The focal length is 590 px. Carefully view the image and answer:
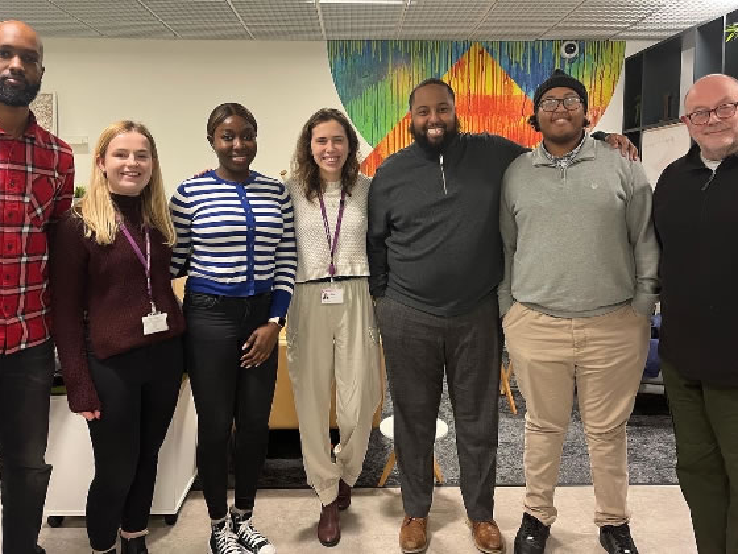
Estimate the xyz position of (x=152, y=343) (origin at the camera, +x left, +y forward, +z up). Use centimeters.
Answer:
(69, 185, -21)

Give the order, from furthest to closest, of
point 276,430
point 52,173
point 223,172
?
point 276,430 > point 223,172 > point 52,173

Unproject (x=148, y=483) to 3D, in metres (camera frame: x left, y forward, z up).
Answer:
(0.77, 2.05, -0.72)

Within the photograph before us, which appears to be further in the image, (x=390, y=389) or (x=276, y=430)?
(x=276, y=430)

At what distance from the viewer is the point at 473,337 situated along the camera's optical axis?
2211mm

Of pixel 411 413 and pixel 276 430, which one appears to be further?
pixel 276 430

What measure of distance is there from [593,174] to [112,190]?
1608 millimetres

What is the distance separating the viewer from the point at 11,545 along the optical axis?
6.17 ft

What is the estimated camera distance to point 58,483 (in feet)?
7.90

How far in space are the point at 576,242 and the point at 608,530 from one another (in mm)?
1130

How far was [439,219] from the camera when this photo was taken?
2.18 m

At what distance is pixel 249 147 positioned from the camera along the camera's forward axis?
2076mm

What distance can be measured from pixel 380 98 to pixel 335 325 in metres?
4.01

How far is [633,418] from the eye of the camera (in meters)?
3.78

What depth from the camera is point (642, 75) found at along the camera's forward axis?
570cm

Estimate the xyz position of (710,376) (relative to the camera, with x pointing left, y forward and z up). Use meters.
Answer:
(-1.00, 1.71, -0.29)

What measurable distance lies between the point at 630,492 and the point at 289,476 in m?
1.66

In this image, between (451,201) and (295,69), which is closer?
(451,201)

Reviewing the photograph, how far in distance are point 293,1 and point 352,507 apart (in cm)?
378

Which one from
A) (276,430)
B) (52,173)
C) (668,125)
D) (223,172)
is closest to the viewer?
(52,173)

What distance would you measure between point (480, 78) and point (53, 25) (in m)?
3.96

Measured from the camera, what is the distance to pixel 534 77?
5.89 m

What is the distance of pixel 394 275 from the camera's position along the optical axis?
230 centimetres
